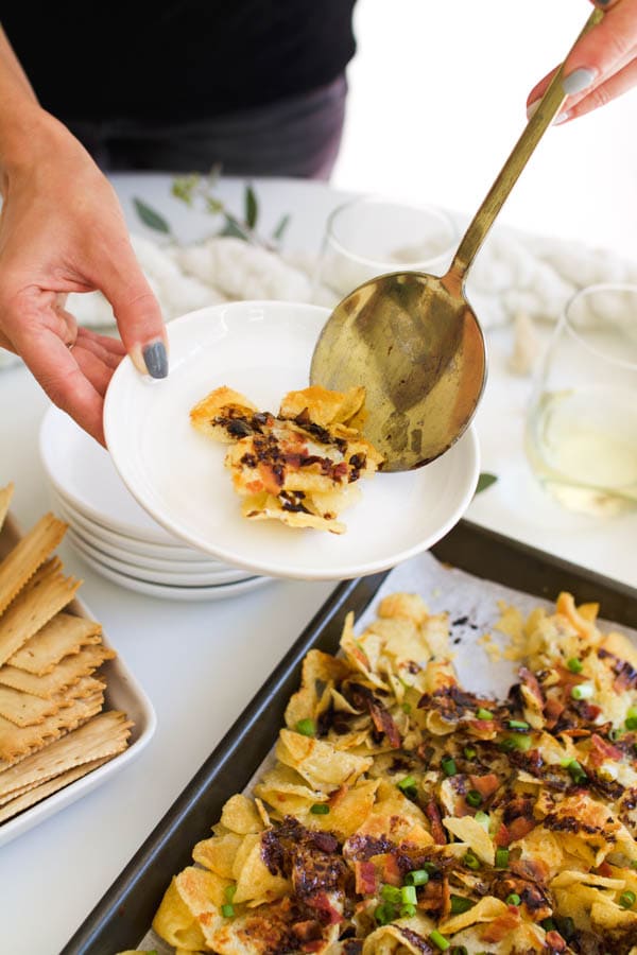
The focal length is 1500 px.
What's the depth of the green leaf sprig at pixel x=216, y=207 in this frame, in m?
Estimated at 0.981 m.

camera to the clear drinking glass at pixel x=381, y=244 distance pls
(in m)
0.884 m or so.

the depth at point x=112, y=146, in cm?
I'd estimate 105.9 cm.

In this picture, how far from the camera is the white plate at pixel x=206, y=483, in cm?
Approximately 64.7 cm.

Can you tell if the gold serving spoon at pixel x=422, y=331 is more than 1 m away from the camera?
No.

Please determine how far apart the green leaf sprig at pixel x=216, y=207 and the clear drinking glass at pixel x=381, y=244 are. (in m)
It comes to 0.148 m.

